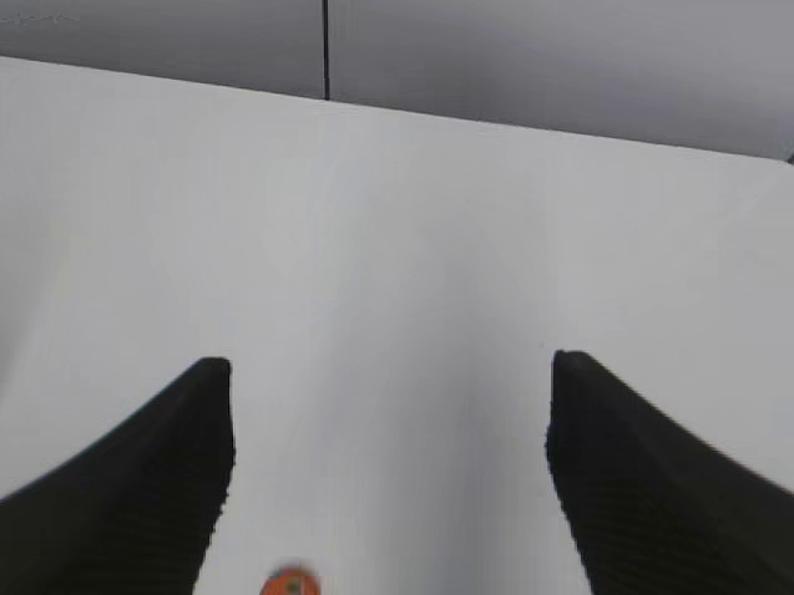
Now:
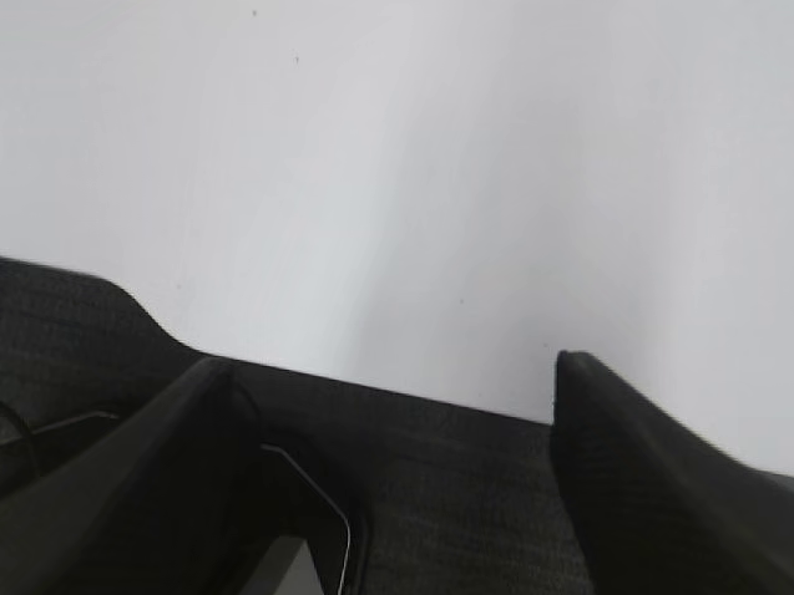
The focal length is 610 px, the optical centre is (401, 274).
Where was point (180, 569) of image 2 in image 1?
on the gripper
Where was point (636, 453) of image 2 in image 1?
on the gripper
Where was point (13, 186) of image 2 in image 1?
out of view
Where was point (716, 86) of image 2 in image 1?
out of view
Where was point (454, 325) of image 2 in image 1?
out of view
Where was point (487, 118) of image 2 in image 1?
out of view
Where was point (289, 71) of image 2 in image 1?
out of view
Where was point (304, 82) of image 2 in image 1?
out of view
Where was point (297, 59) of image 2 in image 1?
out of view
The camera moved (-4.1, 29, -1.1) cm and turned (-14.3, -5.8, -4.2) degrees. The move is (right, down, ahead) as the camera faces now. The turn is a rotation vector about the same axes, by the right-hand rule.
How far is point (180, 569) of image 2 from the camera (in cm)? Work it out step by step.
In image 1: it moves with the camera, so can't triangulate
Depth ≈ 9.4 cm
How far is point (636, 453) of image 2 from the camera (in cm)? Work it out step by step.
In image 1: it moves with the camera, so can't triangulate
Depth ≈ 8.5 cm
